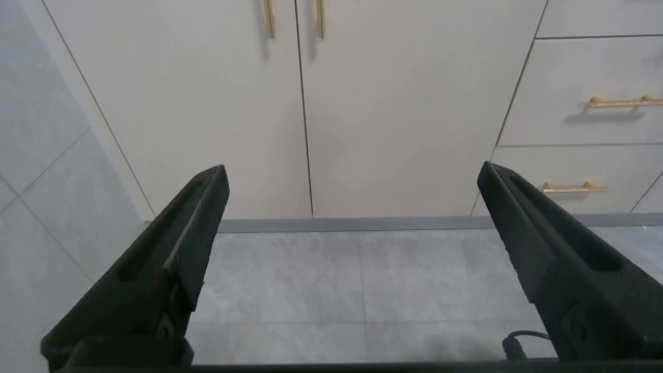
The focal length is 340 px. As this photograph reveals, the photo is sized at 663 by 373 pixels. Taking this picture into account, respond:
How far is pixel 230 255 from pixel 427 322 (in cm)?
55.7

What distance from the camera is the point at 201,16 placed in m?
0.542

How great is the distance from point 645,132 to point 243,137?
0.861 m

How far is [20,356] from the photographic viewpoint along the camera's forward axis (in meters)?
0.530

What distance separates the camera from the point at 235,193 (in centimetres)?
82.8

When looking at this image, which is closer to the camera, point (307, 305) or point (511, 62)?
point (511, 62)

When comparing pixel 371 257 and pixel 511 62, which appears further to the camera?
pixel 371 257

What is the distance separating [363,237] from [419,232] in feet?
0.548

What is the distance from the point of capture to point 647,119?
696 mm

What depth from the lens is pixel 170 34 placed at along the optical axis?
0.561 m

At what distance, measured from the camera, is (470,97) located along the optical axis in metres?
0.650

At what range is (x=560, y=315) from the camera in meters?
0.081

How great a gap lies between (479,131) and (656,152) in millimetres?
439

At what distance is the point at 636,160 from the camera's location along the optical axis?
771mm

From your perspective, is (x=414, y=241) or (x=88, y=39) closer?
(x=88, y=39)

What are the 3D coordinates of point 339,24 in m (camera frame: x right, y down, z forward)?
(0.015, -0.268, 0.553)

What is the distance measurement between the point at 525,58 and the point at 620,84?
8.28 inches

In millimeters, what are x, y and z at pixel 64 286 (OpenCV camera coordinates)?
(-489, 183, 614)

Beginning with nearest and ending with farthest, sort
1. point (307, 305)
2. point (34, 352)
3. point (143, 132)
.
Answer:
point (34, 352) < point (143, 132) < point (307, 305)

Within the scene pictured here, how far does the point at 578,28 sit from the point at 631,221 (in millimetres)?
715

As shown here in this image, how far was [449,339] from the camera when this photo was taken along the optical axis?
0.770 m

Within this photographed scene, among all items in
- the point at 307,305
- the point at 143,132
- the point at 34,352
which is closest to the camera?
the point at 34,352

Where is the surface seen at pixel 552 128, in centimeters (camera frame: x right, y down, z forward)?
(46.7, -12.3, 70.1)
